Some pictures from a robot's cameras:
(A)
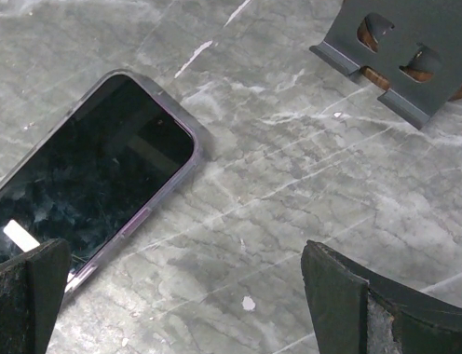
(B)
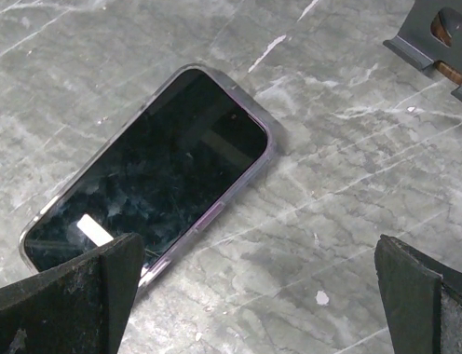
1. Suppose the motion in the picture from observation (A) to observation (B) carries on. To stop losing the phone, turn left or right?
right
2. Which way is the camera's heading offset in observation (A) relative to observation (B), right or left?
right
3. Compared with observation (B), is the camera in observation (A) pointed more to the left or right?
right
